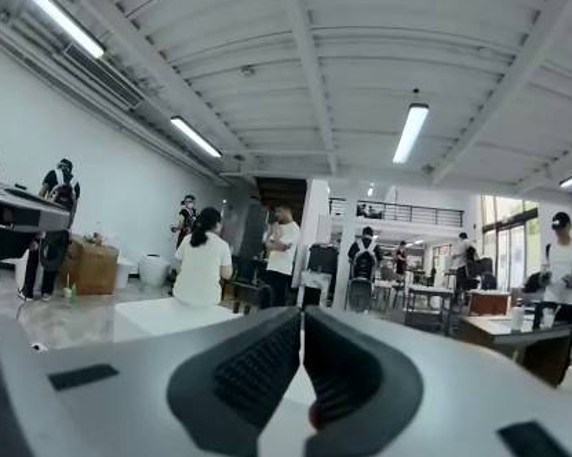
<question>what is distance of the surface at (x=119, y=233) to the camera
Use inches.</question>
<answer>128.5 in.</answer>
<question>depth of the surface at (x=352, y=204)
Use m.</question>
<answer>3.586 m.</answer>
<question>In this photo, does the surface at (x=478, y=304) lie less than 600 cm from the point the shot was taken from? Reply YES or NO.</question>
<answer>YES.</answer>
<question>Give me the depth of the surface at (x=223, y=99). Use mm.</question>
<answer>2408 mm.</answer>
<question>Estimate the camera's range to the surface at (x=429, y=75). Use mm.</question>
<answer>1331 mm.</answer>
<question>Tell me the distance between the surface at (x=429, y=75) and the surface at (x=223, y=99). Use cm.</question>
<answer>241.7 cm.</answer>
